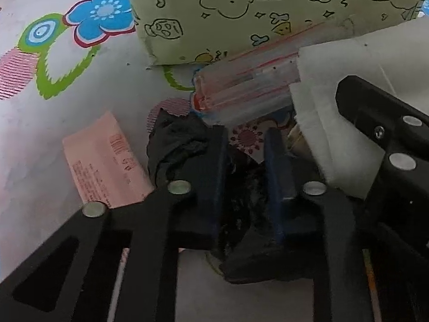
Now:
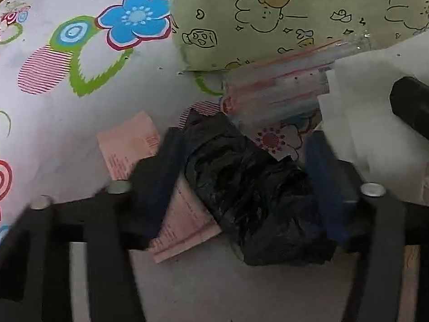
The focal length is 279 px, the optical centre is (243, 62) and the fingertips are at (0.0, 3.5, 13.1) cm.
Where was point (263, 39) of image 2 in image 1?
[233, 26]
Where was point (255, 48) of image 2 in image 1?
[225, 37]
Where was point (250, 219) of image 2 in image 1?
[229, 231]
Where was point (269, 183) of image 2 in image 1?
[250, 189]
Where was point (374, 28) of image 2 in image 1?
[357, 9]
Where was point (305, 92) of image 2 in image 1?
[285, 84]
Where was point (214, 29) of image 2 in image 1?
[177, 17]
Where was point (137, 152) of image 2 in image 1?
[102, 157]
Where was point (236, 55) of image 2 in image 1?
[206, 46]
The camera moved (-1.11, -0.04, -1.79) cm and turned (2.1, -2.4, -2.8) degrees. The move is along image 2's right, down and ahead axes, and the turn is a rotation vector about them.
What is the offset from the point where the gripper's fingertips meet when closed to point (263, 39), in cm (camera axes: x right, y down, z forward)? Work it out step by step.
Same point in image 1: (233, 26)
Lens distortion: small
Corrected for the turn = (233, 26) rotated by (-2.1, 2.4, 2.8) degrees = (246, 36)
Shift in x = 246 − 263 = -17 px
Pixels from centre = 246 − 243 = 3 px
Depth = (focal length × move right − pixels from centre × move ahead) ÷ shift = (279 × (-1.11) − 3 × (-1.79)) ÷ (-17) = (-309.69 − (-5.37)) ÷ (-17) = -304.32 ÷ (-17) = 17.9 cm
Right of the camera = (x − centre x) × depth ÷ focal length = (263 − 243) × 17.9 ÷ 279 = 1.3 cm
Down from the camera = (y − centre y) × depth ÷ focal length = (39 − 62) × 17.9 ÷ 279 = -1.5 cm
From the fingertips = (right, down, depth) − fingertips = (1.3, -1.5, 17.9) − (0.0, 3.5, 13.1) = (1.3, -5.0, 4.8) cm
Would the fingertips close on that exact spot? no
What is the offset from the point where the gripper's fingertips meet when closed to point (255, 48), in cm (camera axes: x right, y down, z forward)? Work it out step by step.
Same point in image 1: (225, 37)
Lens distortion: small
Corrected for the turn = (225, 37) rotated by (-2.1, 2.4, 2.8) degrees = (238, 47)
Shift in x = 238 − 255 = -17 px
Pixels from centre = 238 − 243 = -5 px
Depth = (focal length × move right − pixels from centre × move ahead) ÷ shift = (279 × (-1.11) − (-5) × (-1.79)) ÷ (-17) = (-309.69 − 8.95) ÷ (-17) = -318.64 ÷ (-17) = 18.7 cm
Right of the camera = (x − centre x) × depth ÷ focal length = (255 − 243) × 18.7 ÷ 279 = 0.8 cm
Down from the camera = (y − centre y) × depth ÷ focal length = (48 − 62) × 18.7 ÷ 279 = -0.9 cm
From the fingertips = (right, down, depth) − fingertips = (0.8, -0.9, 18.7) − (0.0, 3.5, 13.1) = (0.8, -4.4, 5.6) cm
Would the fingertips close on that exact spot? no
